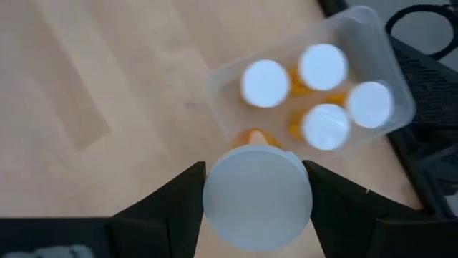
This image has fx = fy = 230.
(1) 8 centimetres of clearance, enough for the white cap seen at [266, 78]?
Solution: Yes.
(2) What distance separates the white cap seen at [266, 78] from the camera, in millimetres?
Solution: 217 millimetres from the camera.
